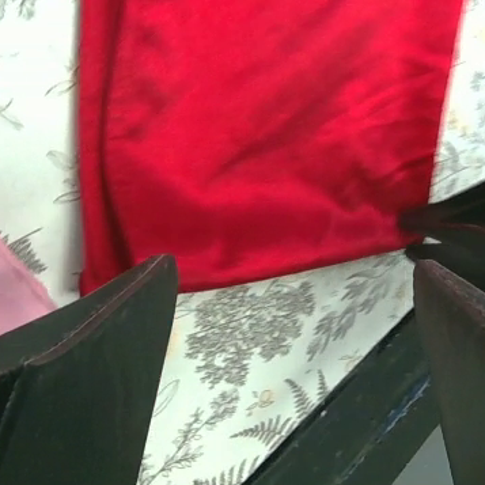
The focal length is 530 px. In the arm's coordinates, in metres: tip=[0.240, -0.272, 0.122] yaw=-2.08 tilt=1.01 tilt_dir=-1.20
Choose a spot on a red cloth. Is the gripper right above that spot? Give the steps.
Red cloth: at (271, 16)
Going straight down, the gripper lands at: (125, 222)
Offset right in the image: about 0.076 m
Offset up in the image: about 0.088 m
Image right, in the arm's axes = (cos(yaw), sin(yaw)) = (cos(-2.08), sin(-2.08)) = (-0.487, -0.873)
Image up, in the arm's axes = (-sin(yaw), cos(yaw)) = (0.873, -0.487)
Move = offset right * image right + offset up * image up = 0.076 * (-0.487, -0.873) + 0.088 * (0.873, -0.487) = (0.040, -0.109) m
Goal = tip + move = (0.240, -0.272) + (0.040, -0.109) = (0.280, -0.381) m
Distance to move = sqrt(0.040^2 + (-0.109)^2) = 0.116 m
Lined up (within 0.02 m)? 0.116 >= 0.02, so no
